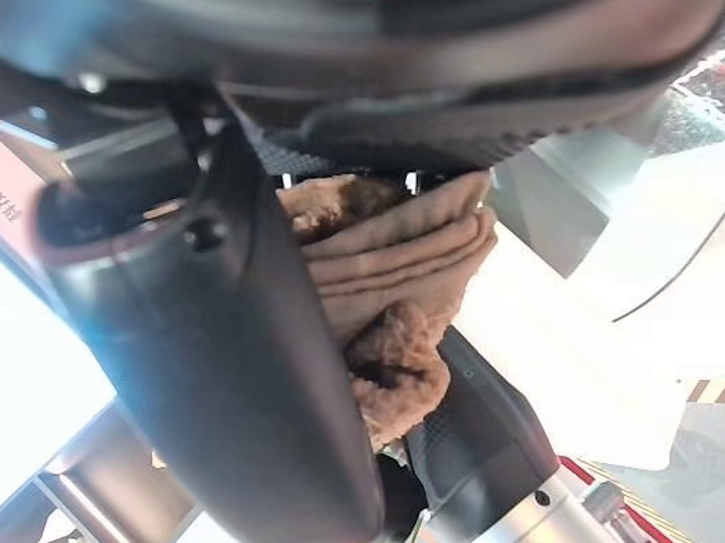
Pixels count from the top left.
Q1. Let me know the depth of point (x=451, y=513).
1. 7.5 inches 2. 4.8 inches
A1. 1

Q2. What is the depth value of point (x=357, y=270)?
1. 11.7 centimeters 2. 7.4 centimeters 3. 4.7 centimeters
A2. 1

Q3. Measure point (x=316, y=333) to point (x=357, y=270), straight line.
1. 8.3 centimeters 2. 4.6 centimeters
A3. 2

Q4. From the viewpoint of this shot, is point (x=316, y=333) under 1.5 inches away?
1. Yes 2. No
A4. 2

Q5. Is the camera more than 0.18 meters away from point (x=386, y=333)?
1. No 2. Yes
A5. 1

